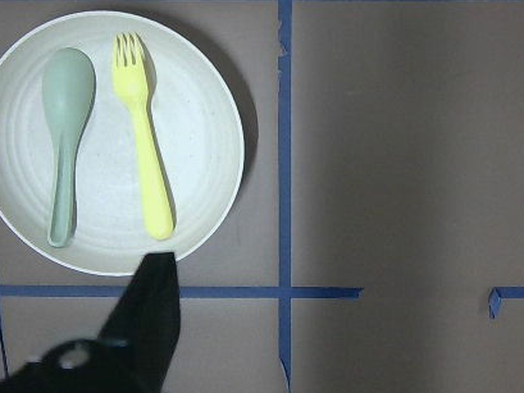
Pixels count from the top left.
[INFO] the grey-green spoon near (63, 136) distance from fingertips: 35.1 centimeters.
[INFO] jaw tips to the pale-yellow fork near (142, 136) forward along the tool axis: 28.6 centimeters.
[INFO] L/R of the pale-yellow fork near (142, 136) w.r.t. gripper: Left.
